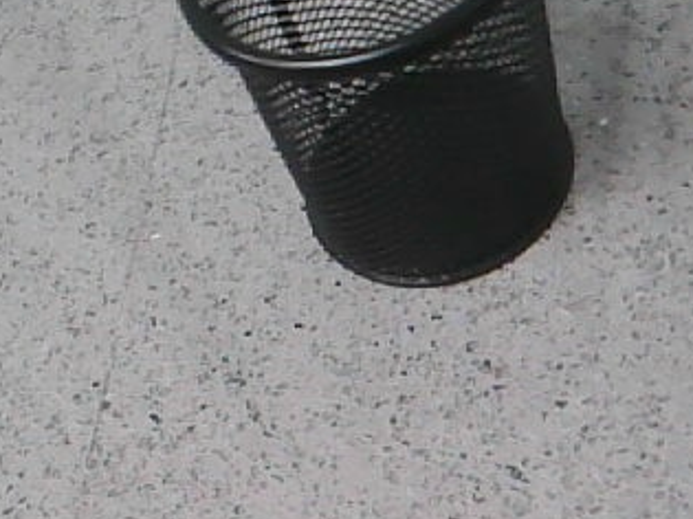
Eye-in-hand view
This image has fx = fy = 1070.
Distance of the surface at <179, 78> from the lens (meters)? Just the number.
0.39
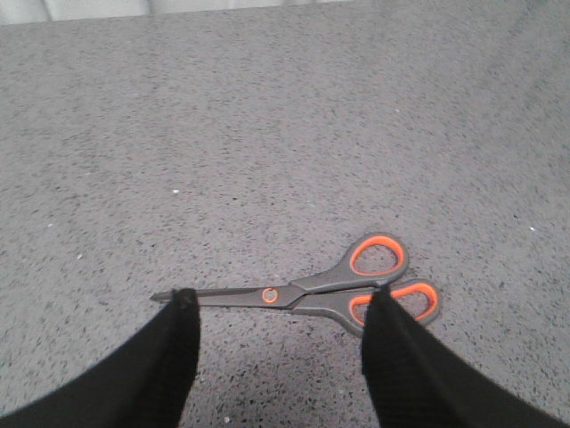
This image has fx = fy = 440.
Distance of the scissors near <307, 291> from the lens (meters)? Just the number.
0.31
